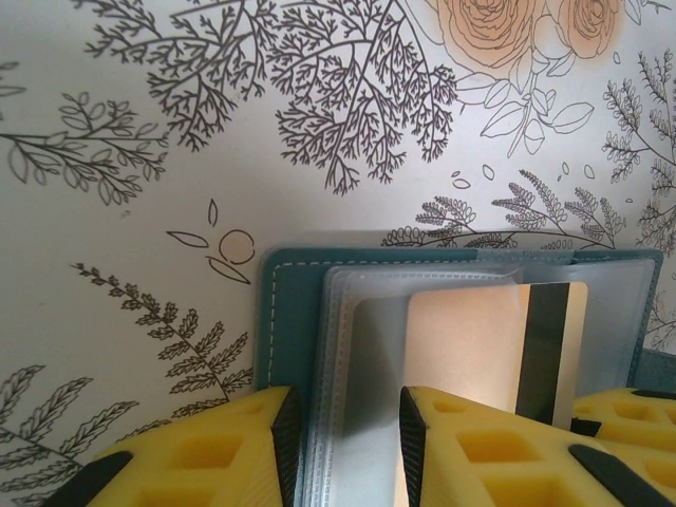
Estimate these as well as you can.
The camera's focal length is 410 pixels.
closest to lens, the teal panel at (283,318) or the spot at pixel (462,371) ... The teal panel at (283,318)
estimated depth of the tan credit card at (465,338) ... 10.8cm
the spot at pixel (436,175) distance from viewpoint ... 10.6cm
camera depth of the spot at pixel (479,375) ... 11.3cm
